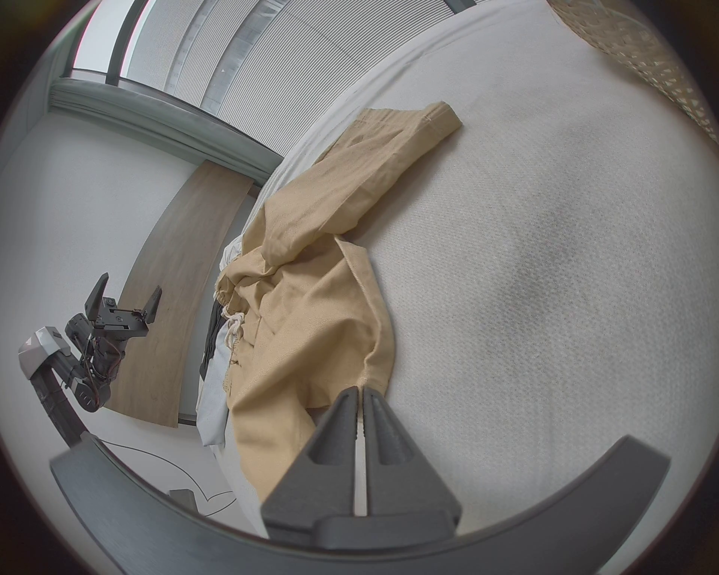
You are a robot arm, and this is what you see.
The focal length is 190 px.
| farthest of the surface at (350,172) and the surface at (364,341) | surface at (350,172) |
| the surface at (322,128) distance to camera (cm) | 45.2 |
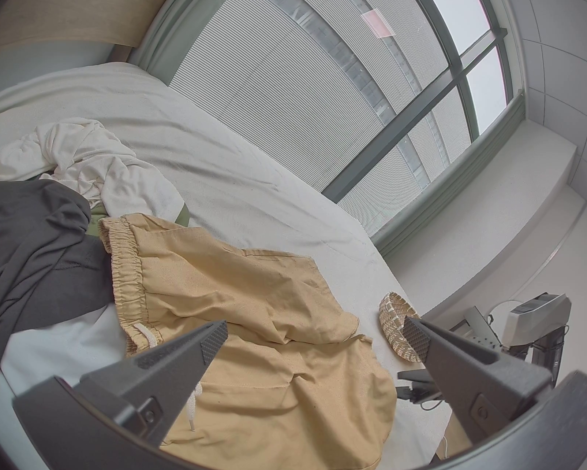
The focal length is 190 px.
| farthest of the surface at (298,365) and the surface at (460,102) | surface at (460,102) |
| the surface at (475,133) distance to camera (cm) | 127.6 |
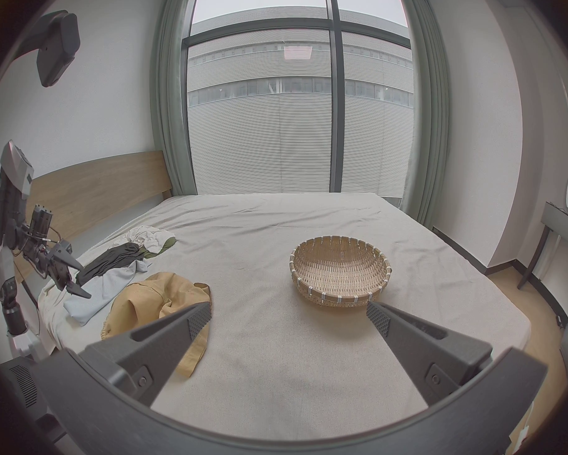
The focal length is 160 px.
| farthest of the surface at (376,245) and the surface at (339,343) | surface at (376,245) |
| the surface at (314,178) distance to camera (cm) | 145.1 |
